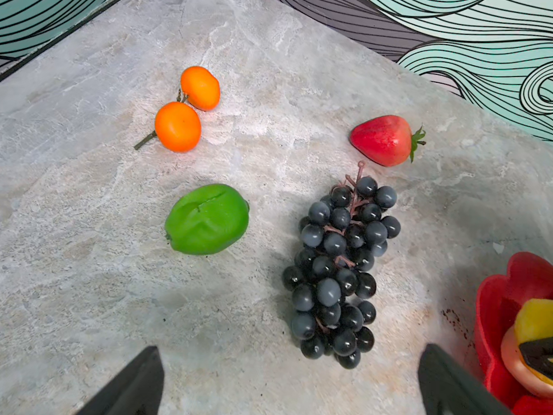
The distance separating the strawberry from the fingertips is 0.298m.
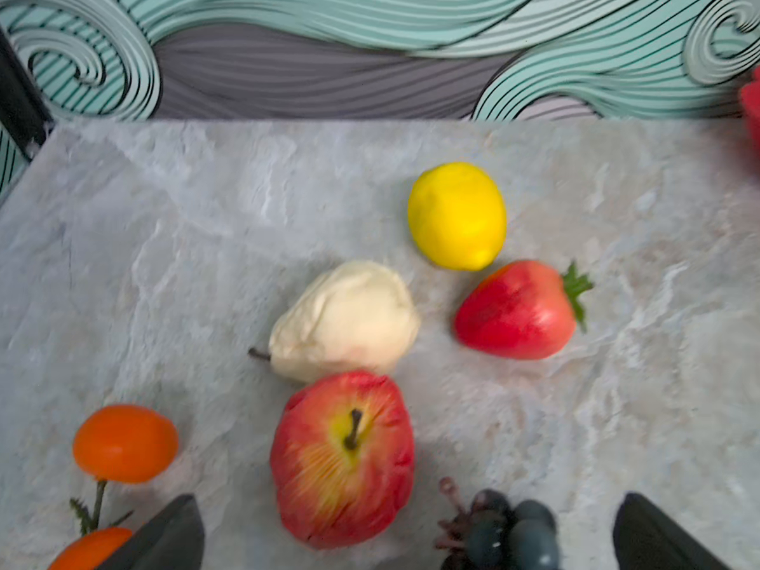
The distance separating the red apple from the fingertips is 0.084m.
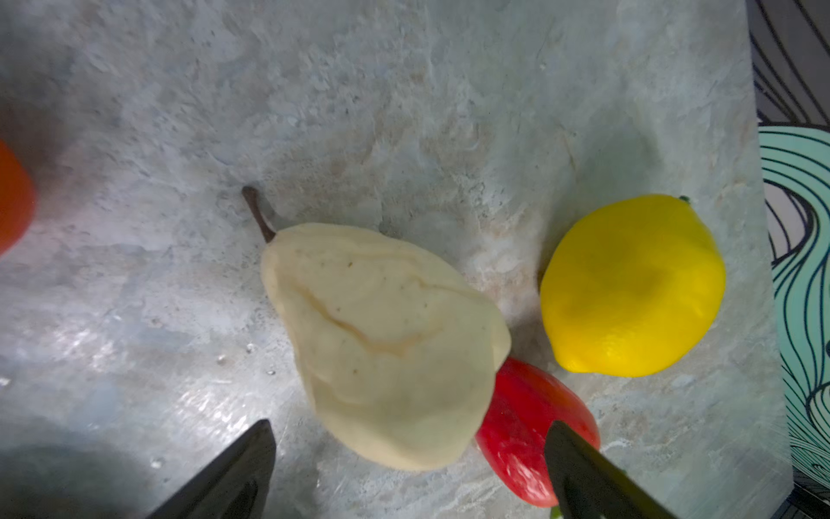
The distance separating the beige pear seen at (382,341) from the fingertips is 0.040m.
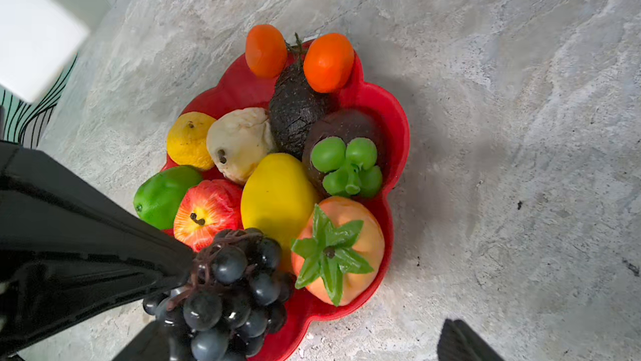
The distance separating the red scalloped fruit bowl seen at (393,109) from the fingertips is 0.183m.
